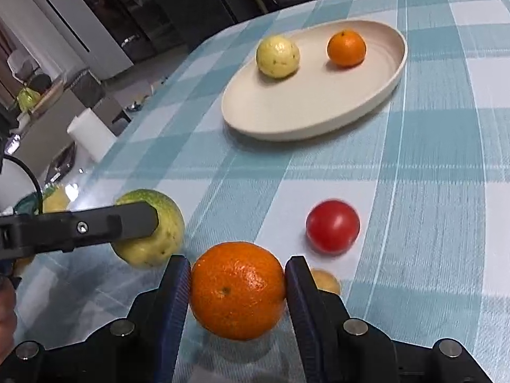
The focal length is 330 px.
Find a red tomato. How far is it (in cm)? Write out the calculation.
Position in the image: (334, 226)
Endpoints: (333, 199), (333, 254)
Apparent span = 254 - 199 = 55 px
Real span: about 3.1 cm
Distance = focal length * real span / apparent span = 330 * 3.1 / 55 = 18.6 cm
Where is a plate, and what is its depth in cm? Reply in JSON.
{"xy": [307, 104], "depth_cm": 29.6}
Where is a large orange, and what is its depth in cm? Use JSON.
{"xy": [237, 295], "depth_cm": 10.9}
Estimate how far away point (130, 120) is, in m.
1.87
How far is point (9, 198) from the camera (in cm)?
74.6
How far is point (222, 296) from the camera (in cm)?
10.9
